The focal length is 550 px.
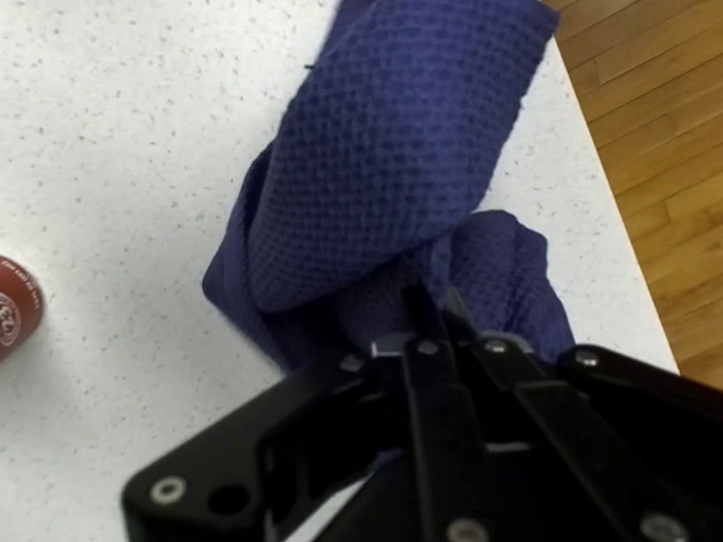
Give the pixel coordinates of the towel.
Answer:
(371, 157)

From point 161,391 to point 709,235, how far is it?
4.058 ft

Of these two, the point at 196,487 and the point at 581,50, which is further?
the point at 581,50

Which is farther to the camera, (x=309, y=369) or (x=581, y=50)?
(x=581, y=50)

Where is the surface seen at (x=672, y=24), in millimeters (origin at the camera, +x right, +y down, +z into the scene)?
(589, -470, 1090)

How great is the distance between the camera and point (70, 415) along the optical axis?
33.0 cm

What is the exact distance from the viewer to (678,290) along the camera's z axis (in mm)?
1240

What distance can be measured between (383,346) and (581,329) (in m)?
0.248

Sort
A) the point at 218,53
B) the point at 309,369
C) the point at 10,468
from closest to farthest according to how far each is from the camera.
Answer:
the point at 309,369 → the point at 218,53 → the point at 10,468

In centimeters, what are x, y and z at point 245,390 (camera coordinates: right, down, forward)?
(-7.1, 7.3, 33.4)

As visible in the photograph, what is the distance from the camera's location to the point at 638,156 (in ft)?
3.769

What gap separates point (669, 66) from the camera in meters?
1.109

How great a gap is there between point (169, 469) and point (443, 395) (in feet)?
0.163

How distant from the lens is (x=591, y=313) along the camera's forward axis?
1.133ft

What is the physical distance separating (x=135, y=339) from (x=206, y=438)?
0.805 feet

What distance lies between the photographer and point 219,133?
0.287m

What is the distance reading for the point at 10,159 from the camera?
28.1 cm

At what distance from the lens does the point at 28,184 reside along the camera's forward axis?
285 mm
